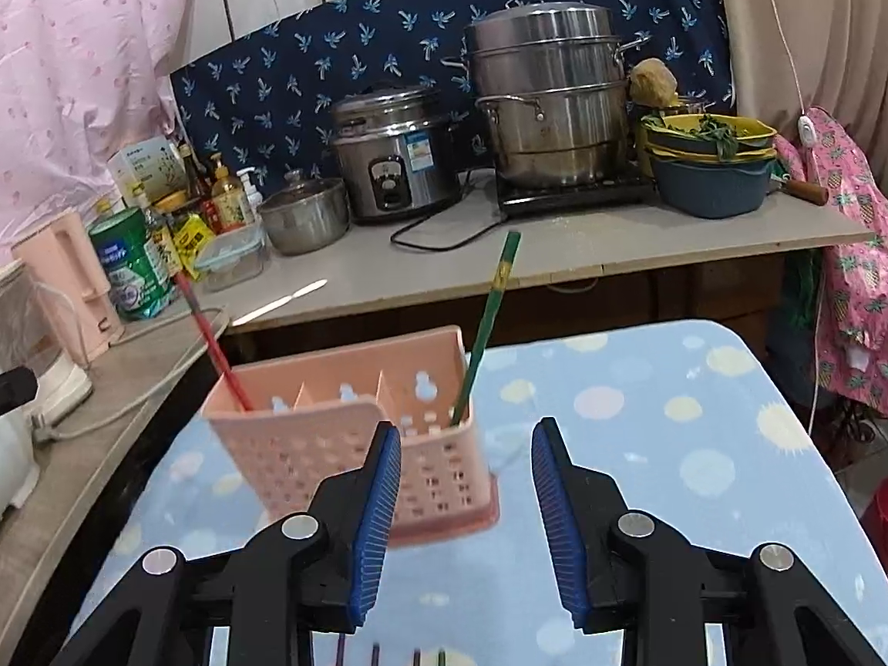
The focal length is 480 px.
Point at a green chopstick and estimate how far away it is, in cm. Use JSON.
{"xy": [511, 247], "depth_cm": 30.8}
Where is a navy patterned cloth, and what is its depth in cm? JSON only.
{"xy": [254, 101], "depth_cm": 107.8}
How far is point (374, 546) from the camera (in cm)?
8.3
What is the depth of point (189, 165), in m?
0.99
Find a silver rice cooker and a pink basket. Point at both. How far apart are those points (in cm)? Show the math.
Silver rice cooker: pixel (391, 136), depth ≈ 84.7 cm
Pink basket: pixel (318, 407), depth ≈ 27.7 cm
Offset in the image plane ≈ 40.0 cm
Depth offset = 84.7 − 27.7 = 57.0 cm
Straight-line distance = √(offset in the image plane² + depth offset²) = √(40.0² + 57.0²) = 69.6 cm
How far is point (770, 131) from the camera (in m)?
0.65
